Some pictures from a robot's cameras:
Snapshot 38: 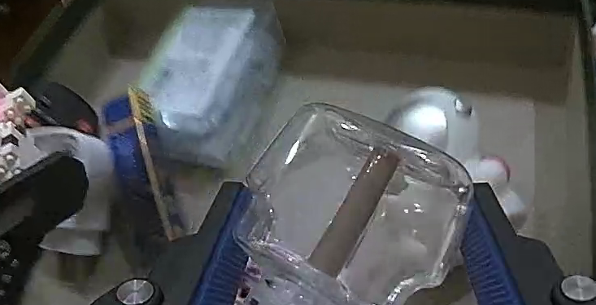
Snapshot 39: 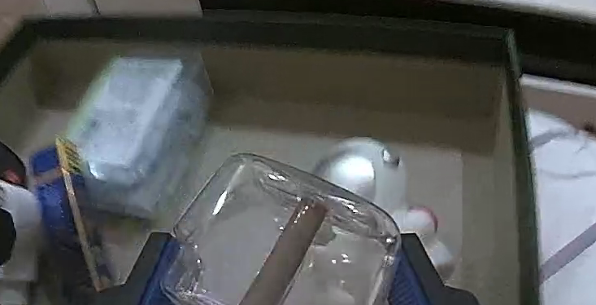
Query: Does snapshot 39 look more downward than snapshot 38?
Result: No.
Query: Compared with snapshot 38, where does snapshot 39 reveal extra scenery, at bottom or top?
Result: Top.
